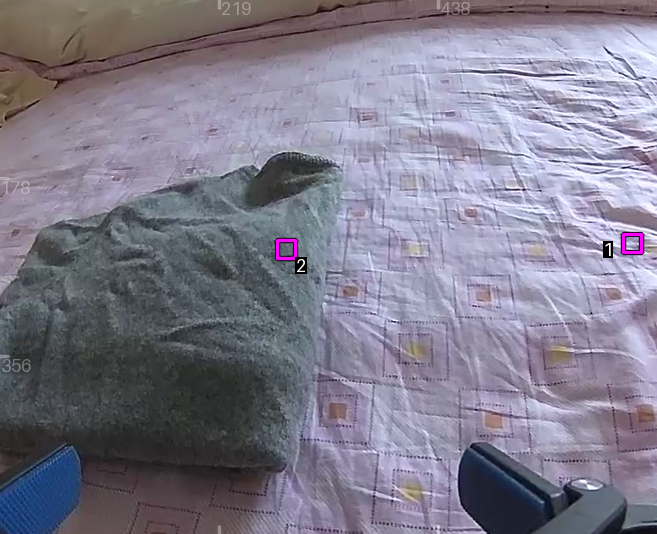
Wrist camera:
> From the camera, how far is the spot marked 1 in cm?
34.4
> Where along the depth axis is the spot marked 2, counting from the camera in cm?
33.0
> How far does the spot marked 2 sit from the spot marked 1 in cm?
22.3
